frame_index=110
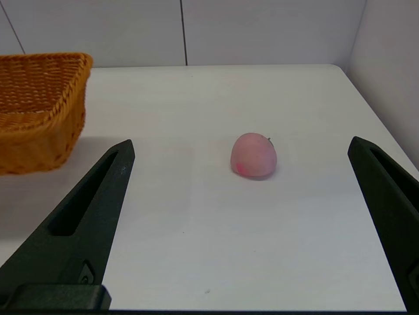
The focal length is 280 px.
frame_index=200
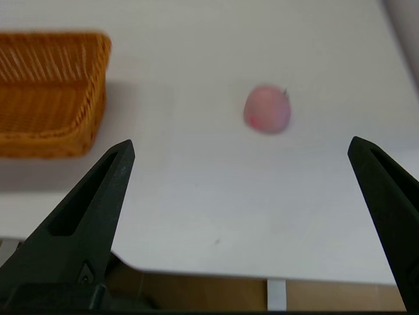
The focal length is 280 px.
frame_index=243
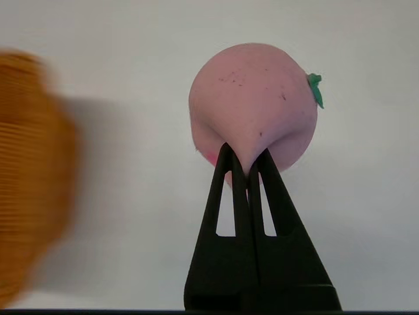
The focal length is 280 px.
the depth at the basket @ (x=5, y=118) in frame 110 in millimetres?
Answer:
about 452 millimetres
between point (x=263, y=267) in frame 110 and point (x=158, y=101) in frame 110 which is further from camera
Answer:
point (x=158, y=101) in frame 110
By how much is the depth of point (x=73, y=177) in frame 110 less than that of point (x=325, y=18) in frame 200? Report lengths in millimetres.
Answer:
122 millimetres
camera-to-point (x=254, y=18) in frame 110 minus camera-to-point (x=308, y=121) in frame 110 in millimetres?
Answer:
about 134 millimetres
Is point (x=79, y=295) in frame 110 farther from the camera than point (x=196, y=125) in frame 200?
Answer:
no
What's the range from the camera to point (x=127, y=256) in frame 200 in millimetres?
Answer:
about 340 millimetres
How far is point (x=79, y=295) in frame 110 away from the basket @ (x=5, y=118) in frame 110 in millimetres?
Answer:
about 499 millimetres
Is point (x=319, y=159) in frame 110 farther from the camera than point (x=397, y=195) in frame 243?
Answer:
yes
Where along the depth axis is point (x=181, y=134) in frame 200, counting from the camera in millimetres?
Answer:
about 426 millimetres
